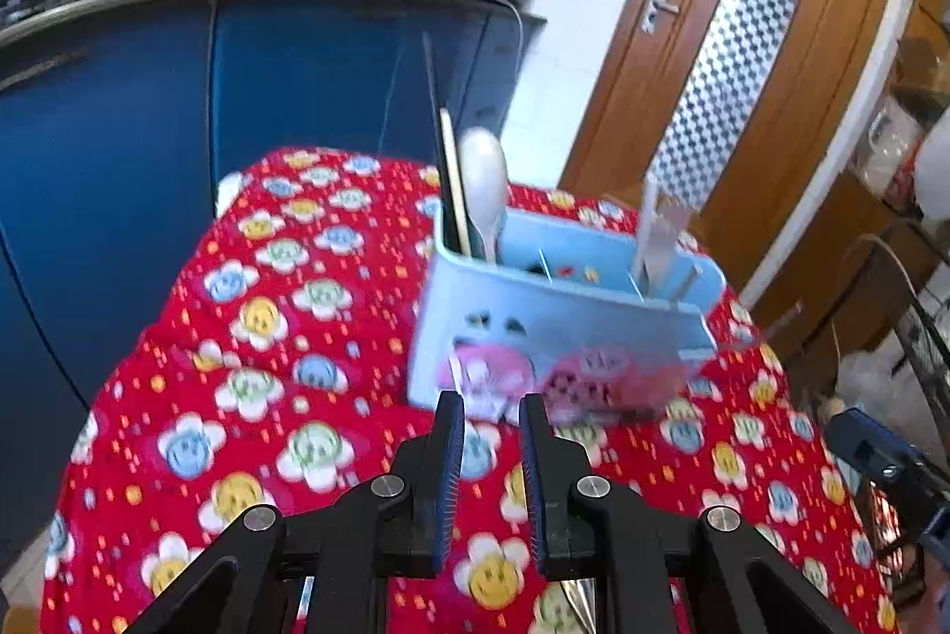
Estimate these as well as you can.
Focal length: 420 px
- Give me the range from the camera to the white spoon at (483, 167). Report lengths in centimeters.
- It's roughly 21.9 cm from the lens.
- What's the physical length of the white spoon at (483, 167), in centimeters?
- Estimated 7.0 cm.
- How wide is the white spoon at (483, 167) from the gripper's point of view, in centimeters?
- Best guess: 2.4 cm.
